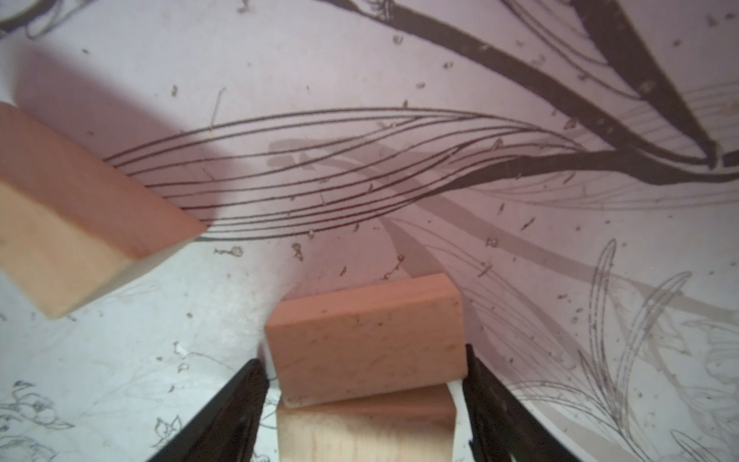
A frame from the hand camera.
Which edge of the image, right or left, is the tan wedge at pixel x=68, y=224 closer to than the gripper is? Left
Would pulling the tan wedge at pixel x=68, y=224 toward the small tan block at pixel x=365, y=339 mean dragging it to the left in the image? No
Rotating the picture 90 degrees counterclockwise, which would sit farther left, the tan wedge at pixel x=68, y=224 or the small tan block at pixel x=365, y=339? The tan wedge
